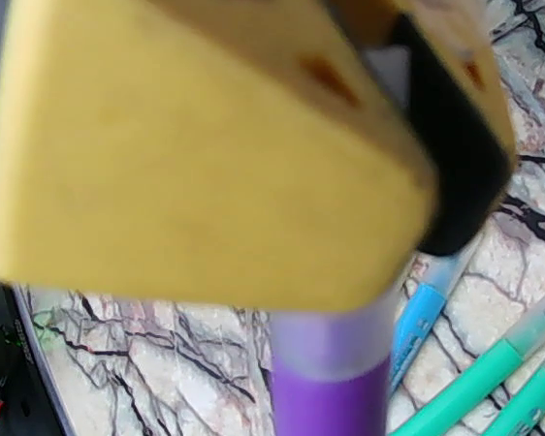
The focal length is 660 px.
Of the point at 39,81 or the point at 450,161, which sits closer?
the point at 39,81

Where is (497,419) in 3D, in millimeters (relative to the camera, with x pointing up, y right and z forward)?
(-81, 87, 239)

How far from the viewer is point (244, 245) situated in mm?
55

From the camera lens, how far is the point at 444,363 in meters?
0.277

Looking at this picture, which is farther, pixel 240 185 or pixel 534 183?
pixel 534 183

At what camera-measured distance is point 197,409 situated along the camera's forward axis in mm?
336

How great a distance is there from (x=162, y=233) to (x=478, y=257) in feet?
0.855

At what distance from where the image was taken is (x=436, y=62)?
0.065m

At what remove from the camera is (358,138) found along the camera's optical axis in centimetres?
4.9

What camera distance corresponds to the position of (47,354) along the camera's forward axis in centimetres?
42.5

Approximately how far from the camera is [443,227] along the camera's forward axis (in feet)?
0.223

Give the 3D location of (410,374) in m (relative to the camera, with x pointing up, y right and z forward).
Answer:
(-0.071, 0.061, 0.283)

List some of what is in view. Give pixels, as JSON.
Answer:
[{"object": "see-through pen cap", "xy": [336, 332]}]

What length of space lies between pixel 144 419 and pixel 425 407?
0.552 feet

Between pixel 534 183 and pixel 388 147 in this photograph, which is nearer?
pixel 388 147

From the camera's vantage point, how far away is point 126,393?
0.368m
